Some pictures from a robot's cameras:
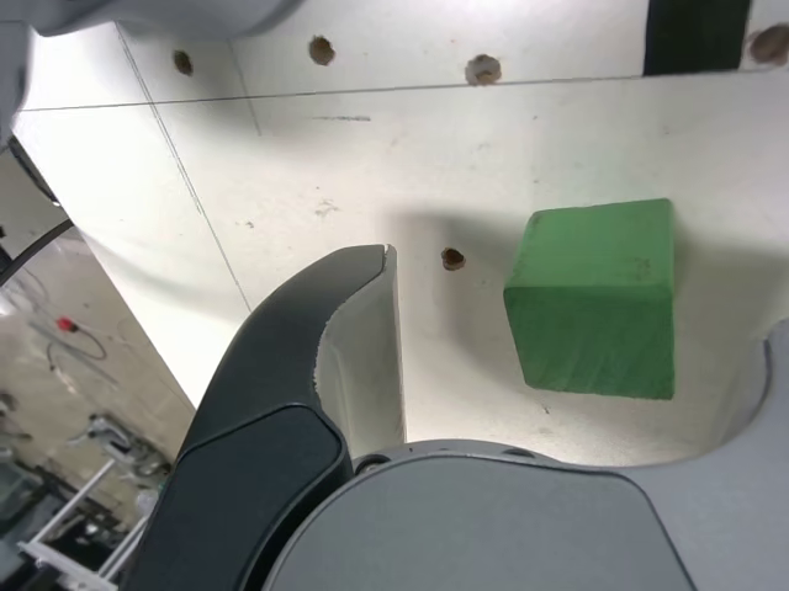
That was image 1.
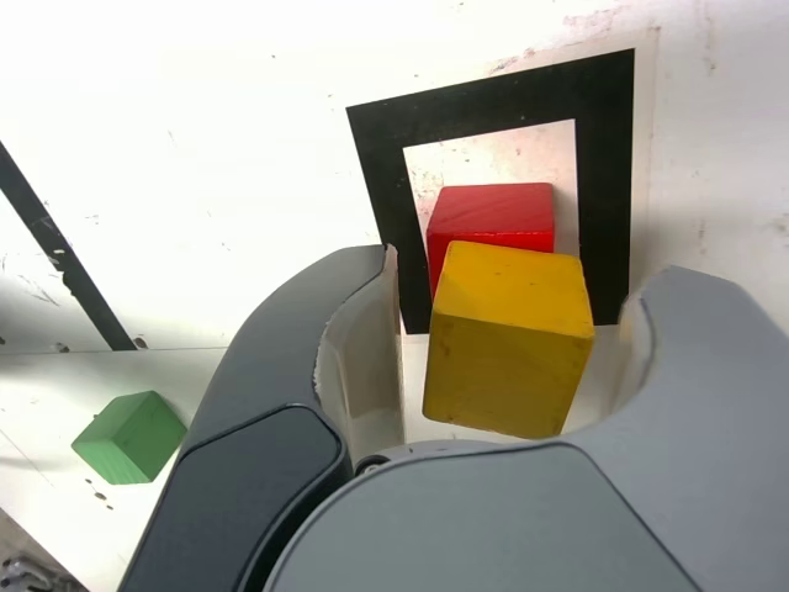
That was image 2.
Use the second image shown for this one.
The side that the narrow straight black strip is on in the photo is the left.
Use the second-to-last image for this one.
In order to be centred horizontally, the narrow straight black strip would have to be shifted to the left.
